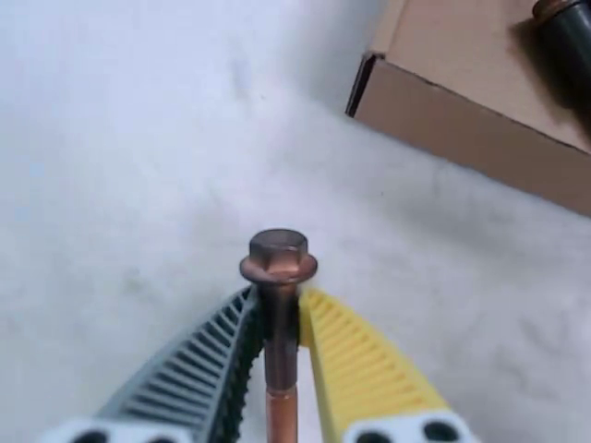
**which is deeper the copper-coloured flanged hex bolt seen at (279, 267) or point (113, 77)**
point (113, 77)

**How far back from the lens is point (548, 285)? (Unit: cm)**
around 15.3 cm

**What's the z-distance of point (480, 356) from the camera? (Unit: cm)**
around 14.8 cm

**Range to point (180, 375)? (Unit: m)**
around 0.087 m

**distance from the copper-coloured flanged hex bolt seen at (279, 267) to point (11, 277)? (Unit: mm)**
around 109 mm

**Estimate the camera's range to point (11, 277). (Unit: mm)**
around 153 mm

